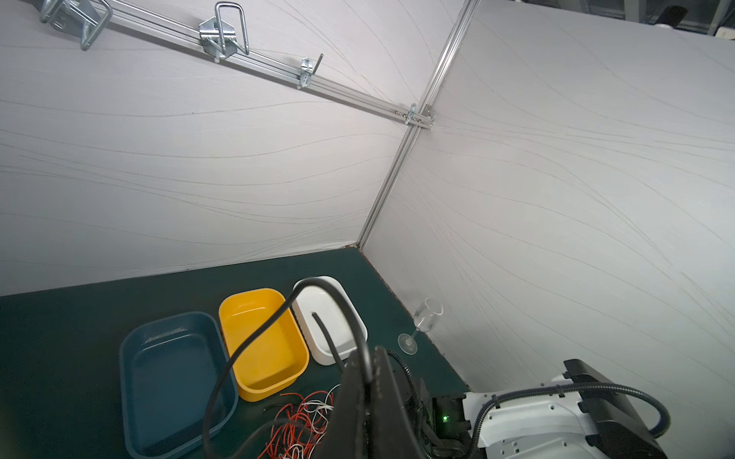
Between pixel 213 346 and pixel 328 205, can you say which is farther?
pixel 328 205

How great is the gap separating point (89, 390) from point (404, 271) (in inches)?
34.83

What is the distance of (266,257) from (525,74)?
960 mm

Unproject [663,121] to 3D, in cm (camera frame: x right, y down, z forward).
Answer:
(62.0, -19.0, 52.7)

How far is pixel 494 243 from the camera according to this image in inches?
30.65

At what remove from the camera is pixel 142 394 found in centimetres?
49.0

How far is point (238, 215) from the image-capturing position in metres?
0.755

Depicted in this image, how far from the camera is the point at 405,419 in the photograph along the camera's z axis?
0.064m

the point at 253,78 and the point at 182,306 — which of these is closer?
the point at 253,78

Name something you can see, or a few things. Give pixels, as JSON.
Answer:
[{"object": "black cable", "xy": [254, 336]}]

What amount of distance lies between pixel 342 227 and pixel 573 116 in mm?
797

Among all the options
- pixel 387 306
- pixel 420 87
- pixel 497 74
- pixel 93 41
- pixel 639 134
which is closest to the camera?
pixel 93 41

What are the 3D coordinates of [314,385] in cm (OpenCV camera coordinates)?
(-11.7, 37.8, 63.1)

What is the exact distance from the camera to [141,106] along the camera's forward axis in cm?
48.9

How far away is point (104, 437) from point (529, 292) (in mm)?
955

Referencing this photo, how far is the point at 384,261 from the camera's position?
3.675 feet

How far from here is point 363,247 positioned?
120.5cm

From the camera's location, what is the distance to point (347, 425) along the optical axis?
2.45 inches
